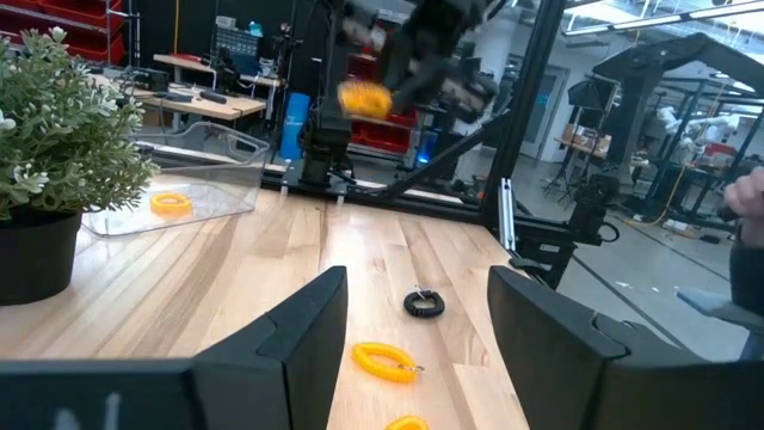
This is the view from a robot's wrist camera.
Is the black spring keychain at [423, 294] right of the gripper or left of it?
Easy: right.
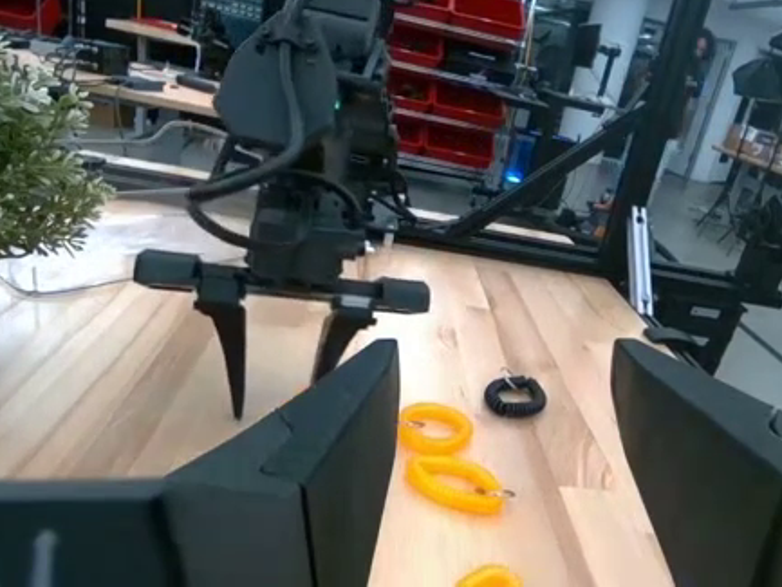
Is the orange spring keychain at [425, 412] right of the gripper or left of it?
Easy: left.
